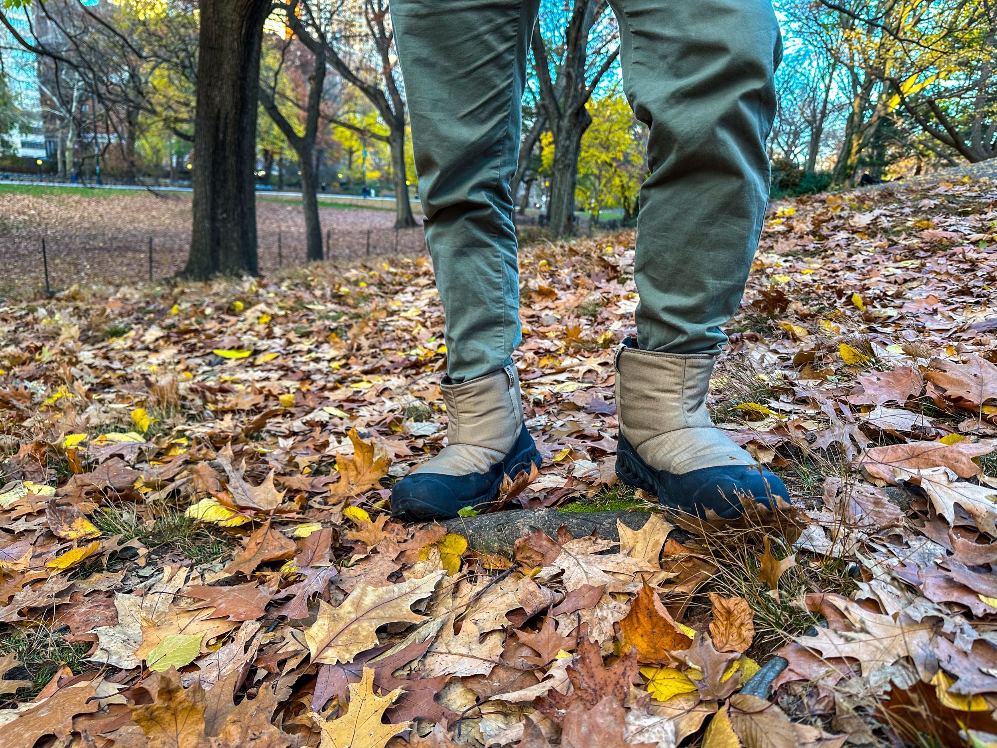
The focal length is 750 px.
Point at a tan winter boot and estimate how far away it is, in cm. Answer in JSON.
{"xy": [681, 438], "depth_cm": 78.8}
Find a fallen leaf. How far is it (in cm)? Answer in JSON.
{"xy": [364, 617], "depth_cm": 72.7}
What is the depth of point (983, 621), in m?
0.570
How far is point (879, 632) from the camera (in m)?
0.579
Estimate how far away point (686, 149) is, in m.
0.719
